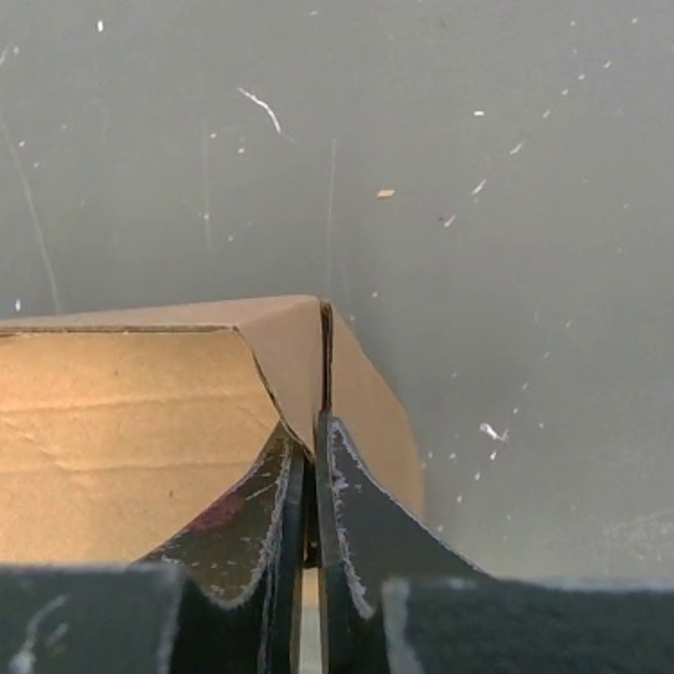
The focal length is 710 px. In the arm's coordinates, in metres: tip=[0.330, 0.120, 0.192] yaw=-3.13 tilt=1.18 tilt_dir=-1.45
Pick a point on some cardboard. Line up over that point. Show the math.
Cardboard: at (70, 437)
Spot straight below the gripper: (423, 497)
Gap right in the image ≈ -0.069 m
Gap up in the image ≈ 0.003 m
Image right, in the arm's axes = (cos(yaw), sin(yaw)) = (cos(-3.13), sin(-3.13)) = (-1.000, -0.012)
Image up, in the arm's axes = (-sin(yaw), cos(yaw)) = (0.012, -1.000)
Move = gap right * image right + gap up * image up = -0.069 * (-1.000, -0.012) + 0.003 * (0.012, -1.000) = (0.069, -0.002) m
Target = tip + move = (0.330, 0.120) + (0.069, -0.002) = (0.399, 0.118) m
Length of the move = sqrt(0.069^2 + (-0.002)^2) = 0.069 m
Lined up before the move (within 0.02 m)? 0.069 >= 0.02, so no
